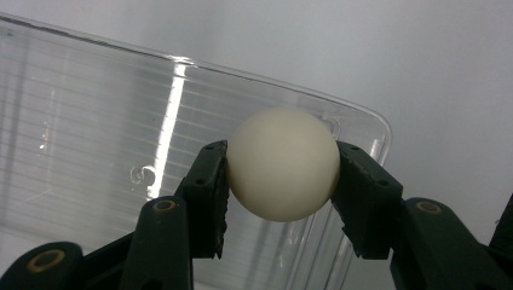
<question>Let's figure out how wide the white ball @ 282,154 is.
A: 2.5 centimetres
B: 3.8 centimetres
C: 1.6 centimetres
D: 1.1 centimetres</question>
<answer>B: 3.8 centimetres</answer>
<question>depth from camera for the white ball @ 282,154
A: 2.5 centimetres
B: 8.3 centimetres
C: 4.6 centimetres
D: 15.0 centimetres</question>
<answer>B: 8.3 centimetres</answer>
